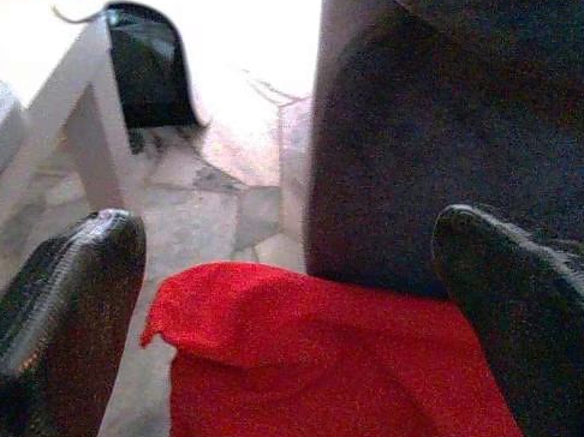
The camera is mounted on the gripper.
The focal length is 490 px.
From where this photo was taken, how far away is the surface at (286, 376)? I'd say 31.0 centimeters.
What is the depth separation between the surface at (496, 257) and the surface at (442, 139), the farther of the two? That's about 15.0 centimeters.
What's the camera's distance to the surface at (351, 435)? Approximately 32.2 centimeters.
Give me the depth of the surface at (547, 51). Its depth is about 16.4 centimeters.
